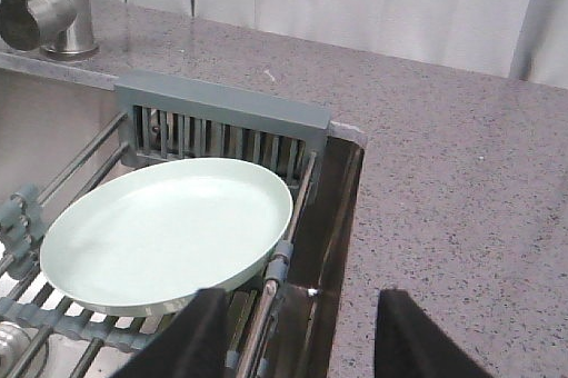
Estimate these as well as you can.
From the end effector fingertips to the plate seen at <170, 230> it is 32.7 cm.
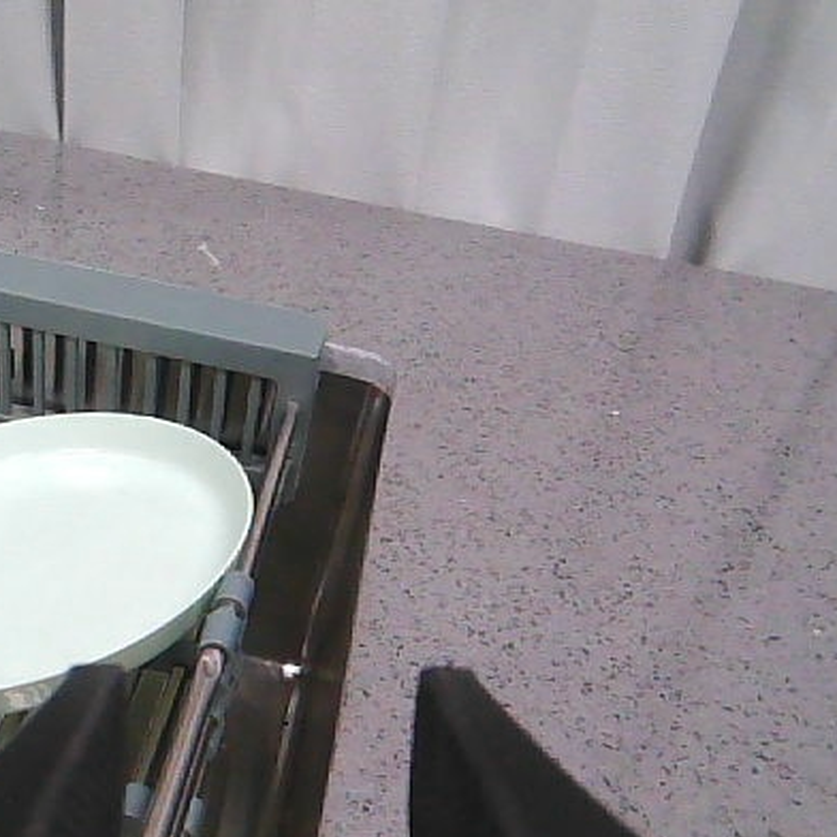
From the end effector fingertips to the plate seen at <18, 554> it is 32.8 cm.
